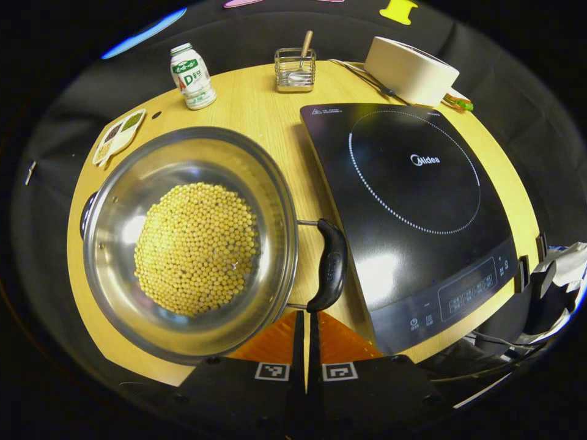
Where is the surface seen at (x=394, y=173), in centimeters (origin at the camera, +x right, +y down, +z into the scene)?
(11.0, -5.9, 18.8)

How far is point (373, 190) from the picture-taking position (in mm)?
183

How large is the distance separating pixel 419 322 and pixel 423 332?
1.7 centimetres

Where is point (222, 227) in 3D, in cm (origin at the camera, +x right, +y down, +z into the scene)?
(-8.3, 1.0, 21.9)

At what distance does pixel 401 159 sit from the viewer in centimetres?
19.3

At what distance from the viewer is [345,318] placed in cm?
19.0

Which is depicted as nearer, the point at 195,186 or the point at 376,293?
the point at 376,293

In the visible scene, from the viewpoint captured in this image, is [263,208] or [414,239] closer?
[414,239]

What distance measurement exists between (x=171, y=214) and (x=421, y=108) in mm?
428

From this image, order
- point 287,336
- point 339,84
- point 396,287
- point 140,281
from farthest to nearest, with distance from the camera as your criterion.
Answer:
point 339,84
point 140,281
point 396,287
point 287,336

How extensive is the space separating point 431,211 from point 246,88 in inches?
17.57

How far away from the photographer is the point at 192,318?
0.181m

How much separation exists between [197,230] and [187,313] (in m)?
0.117

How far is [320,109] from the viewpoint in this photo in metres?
0.223

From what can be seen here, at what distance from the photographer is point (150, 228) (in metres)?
0.217

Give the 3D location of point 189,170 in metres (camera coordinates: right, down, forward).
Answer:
(-0.139, -0.075, 0.228)

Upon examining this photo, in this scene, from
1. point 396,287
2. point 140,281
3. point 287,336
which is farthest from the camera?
point 140,281

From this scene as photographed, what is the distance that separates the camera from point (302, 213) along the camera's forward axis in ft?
0.759

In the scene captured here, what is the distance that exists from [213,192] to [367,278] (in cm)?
20.8

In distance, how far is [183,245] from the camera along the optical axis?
213 mm

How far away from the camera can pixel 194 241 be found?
0.215m

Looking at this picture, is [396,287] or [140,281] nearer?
[396,287]

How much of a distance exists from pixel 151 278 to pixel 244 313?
139 mm
